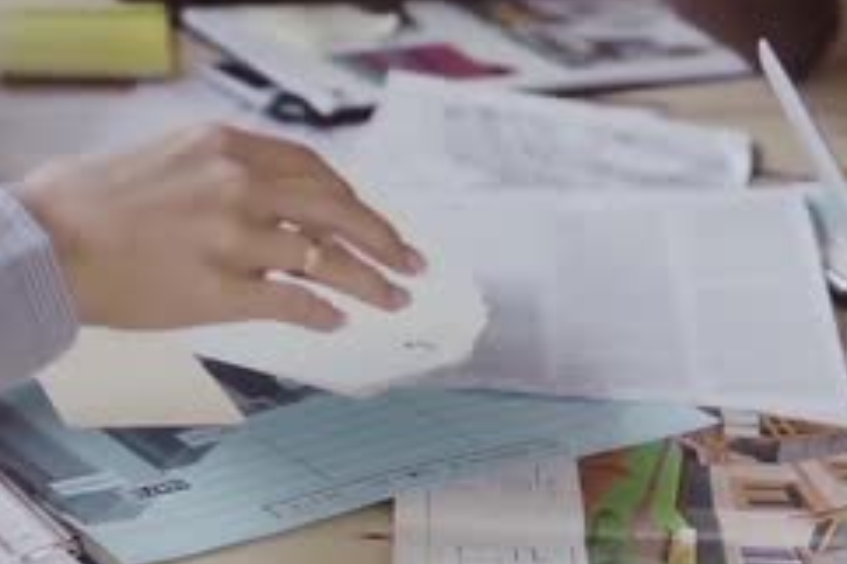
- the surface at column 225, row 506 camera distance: 140 centimeters.
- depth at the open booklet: 190 centimeters.
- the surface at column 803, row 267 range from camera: 162 centimeters.
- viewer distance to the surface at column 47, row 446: 144 centimeters.
